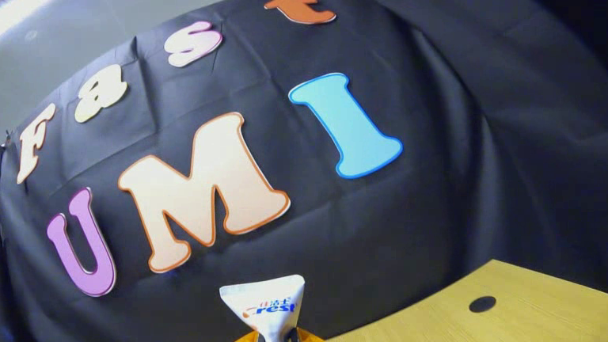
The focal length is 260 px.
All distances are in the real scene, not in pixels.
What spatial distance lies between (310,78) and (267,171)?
0.296 metres

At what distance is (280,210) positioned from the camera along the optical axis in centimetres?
52.8

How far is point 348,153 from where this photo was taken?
56.7 cm

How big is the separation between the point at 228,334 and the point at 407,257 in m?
0.469

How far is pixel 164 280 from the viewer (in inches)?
18.30

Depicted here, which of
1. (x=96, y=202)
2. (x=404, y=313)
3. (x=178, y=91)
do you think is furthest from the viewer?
(x=178, y=91)

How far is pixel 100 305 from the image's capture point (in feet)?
1.332

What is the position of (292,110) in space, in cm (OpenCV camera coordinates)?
(-2.4, -16.5, 58.8)

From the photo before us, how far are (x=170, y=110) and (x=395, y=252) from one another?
679 mm

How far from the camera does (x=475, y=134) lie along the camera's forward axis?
1.991 ft

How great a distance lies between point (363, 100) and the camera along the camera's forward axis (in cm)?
60.2

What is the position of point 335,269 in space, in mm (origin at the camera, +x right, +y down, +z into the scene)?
(72, 238, 505)

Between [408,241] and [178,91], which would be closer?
[408,241]

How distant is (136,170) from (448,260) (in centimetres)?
81.6

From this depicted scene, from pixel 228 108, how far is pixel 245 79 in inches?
4.11

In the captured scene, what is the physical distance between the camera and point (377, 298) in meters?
0.492

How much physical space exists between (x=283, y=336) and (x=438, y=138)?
2.111ft

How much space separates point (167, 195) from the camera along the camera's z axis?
0.517 metres

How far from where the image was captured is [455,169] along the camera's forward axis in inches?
22.73

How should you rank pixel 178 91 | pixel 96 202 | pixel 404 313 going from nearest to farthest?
pixel 404 313
pixel 96 202
pixel 178 91

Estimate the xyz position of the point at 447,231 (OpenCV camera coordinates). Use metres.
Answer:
(0.361, 0.147, 0.539)

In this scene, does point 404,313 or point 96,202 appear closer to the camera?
point 404,313

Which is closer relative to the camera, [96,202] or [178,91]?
[96,202]
